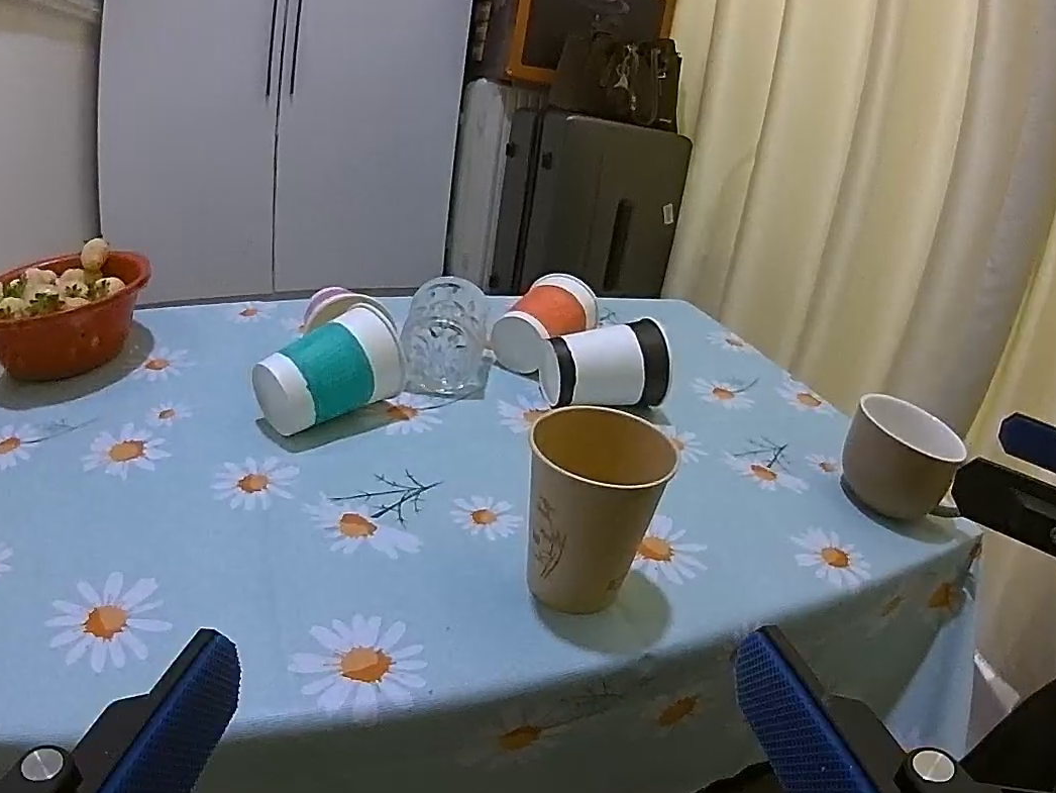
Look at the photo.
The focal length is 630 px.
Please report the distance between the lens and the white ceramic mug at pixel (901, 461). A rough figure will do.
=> 38 cm
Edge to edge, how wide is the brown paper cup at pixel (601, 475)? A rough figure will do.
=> 6 cm
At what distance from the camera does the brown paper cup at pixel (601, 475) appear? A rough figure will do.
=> 32 cm
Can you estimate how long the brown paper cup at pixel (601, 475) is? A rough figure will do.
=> 10 cm
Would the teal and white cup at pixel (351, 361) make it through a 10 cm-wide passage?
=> Yep
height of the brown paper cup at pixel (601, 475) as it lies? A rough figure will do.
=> 8 cm
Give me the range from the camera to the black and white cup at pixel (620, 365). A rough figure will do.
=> 47 cm
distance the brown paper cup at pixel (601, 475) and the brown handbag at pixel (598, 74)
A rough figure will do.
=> 126 cm
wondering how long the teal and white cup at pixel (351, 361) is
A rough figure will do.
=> 10 cm
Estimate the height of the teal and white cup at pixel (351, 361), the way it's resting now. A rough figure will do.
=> 7 cm
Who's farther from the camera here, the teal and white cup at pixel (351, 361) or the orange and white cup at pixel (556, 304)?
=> The orange and white cup
